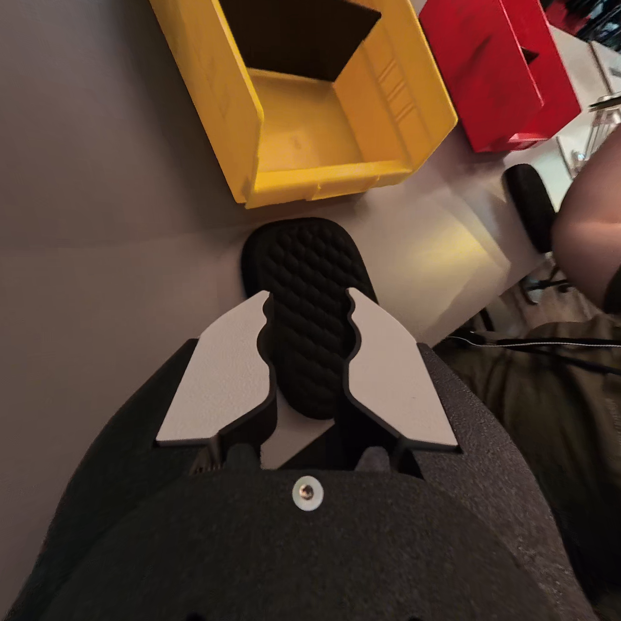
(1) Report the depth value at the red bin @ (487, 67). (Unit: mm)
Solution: 410mm
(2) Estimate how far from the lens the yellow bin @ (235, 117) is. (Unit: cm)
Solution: 16.9cm
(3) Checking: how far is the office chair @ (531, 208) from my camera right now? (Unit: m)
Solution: 0.498m
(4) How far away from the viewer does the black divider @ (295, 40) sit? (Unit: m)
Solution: 0.251m
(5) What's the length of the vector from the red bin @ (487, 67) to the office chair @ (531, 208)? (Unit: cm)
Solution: 25.2cm
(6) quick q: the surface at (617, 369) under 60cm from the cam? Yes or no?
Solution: yes
